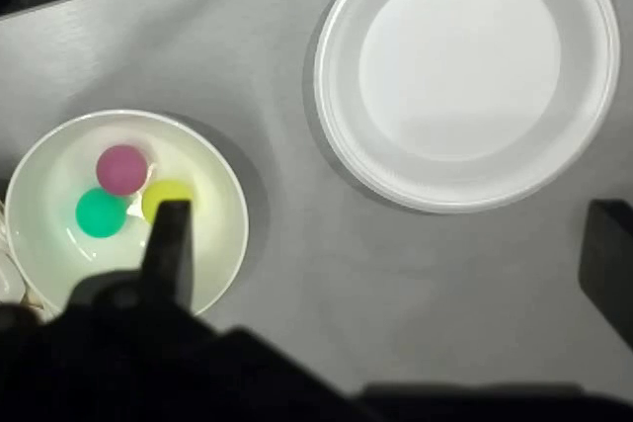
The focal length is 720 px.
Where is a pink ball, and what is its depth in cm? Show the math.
Pixel: (122, 170)
Edge pixels: (96, 169), (149, 169)
Apparent size = 149 - 96 = 53 px
Real size ≈ 4.0 cm
Depth = focal length * real size / apparent size = 720 * 4.0 / 53 = 54.3 cm
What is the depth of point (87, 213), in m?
0.558
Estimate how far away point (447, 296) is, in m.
0.623
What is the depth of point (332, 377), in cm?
64.7
